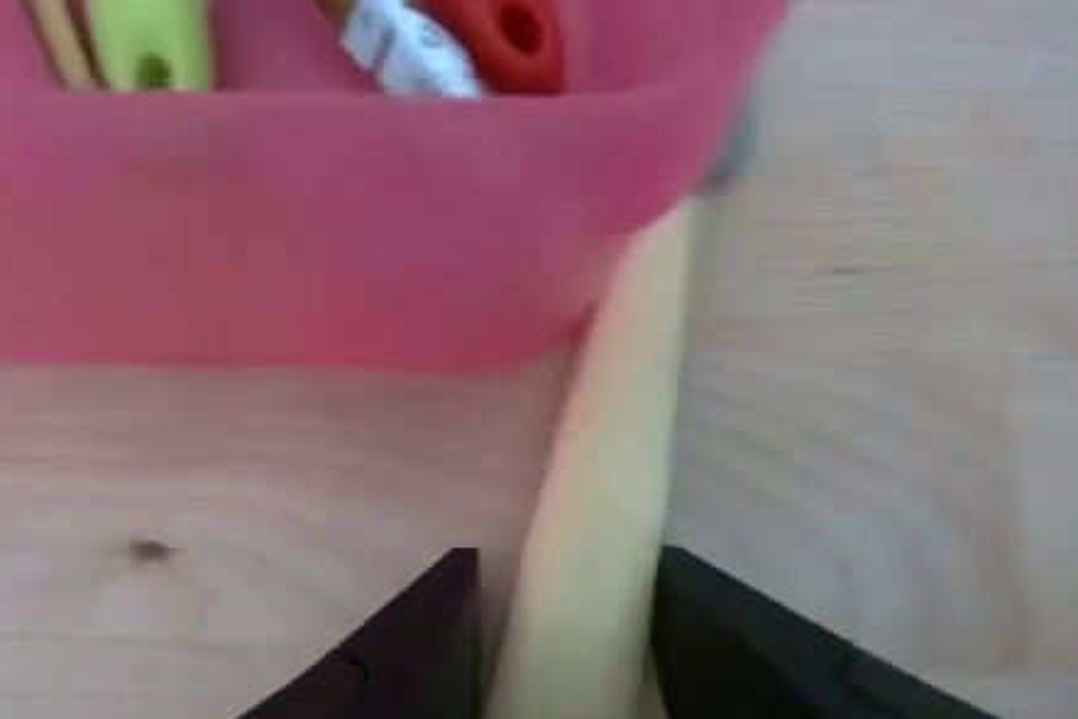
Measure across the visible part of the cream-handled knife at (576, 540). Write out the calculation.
Real size ≈ 1.5 cm
Opposite edges: (529, 531), (656, 557)
Apparent size = sqrt((656 - 529)^2 + (557 - 531)^2) = 130 px
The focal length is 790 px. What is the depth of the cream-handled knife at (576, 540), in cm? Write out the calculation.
Distance from the camera = focal length * real size / apparent size = 790 * 1.5 / 130 = 9.1 cm
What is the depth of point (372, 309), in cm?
9.5
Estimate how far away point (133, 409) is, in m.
0.104
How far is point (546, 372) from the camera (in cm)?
10.5
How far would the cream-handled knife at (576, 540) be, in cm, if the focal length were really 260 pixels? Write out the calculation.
Distance from the camera = focal length * real size / apparent size = 260 * 1.5 / 130 = 3.0 cm
